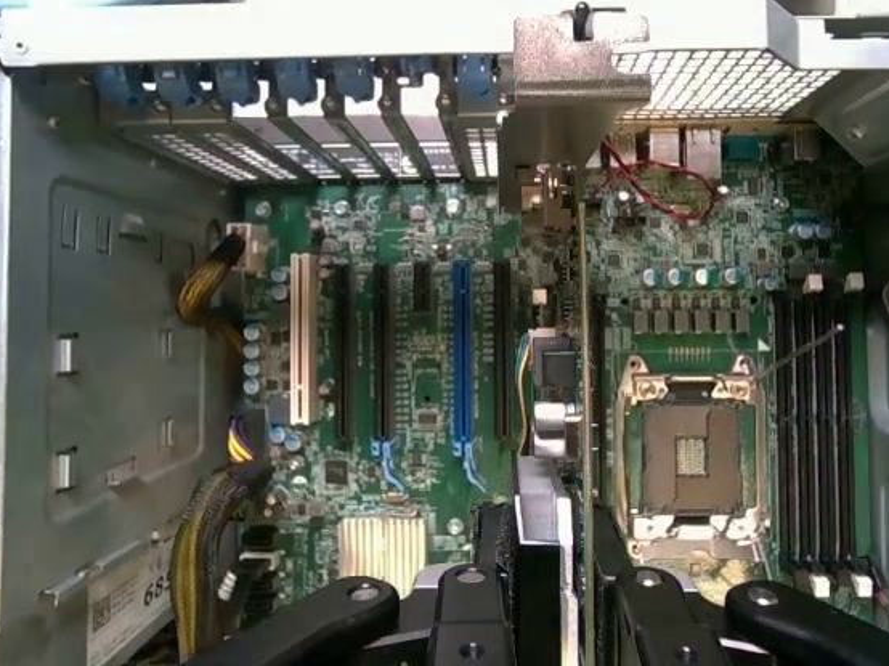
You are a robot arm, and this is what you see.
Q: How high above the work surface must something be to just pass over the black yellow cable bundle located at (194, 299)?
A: The top of the black yellow cable bundle located at (194, 299) is 7.1 centimetres above the work surface.
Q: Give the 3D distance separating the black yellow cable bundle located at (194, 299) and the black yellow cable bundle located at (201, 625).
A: The 3D distance between the black yellow cable bundle located at (194, 299) and the black yellow cable bundle located at (201, 625) comes to 13.0 centimetres.
